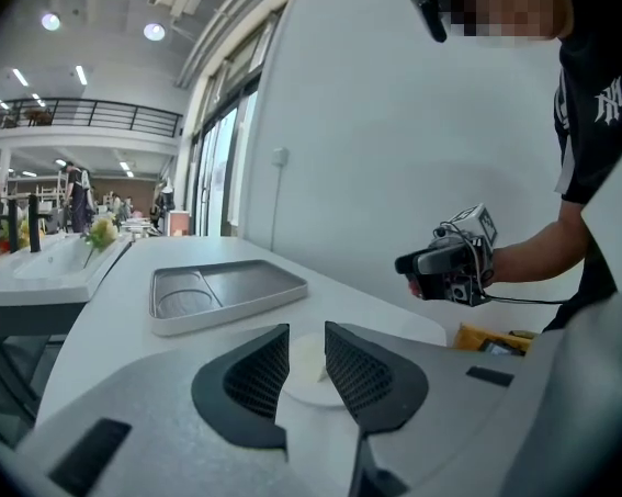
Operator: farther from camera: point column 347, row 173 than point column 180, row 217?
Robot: no
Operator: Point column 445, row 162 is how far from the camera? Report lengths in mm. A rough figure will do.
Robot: around 394 millimeters
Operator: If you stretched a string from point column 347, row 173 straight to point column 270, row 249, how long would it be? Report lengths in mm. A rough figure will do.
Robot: around 581 millimeters
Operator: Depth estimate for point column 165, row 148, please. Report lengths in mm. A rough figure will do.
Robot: around 3261 millimeters
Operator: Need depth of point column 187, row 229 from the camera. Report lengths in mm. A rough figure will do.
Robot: around 2944 millimeters
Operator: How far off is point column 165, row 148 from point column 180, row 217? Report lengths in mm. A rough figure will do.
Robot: around 2667 millimeters
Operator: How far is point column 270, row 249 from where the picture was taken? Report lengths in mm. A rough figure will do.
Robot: around 935 millimeters
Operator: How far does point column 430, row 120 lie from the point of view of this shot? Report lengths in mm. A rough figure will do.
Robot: around 395 millimeters
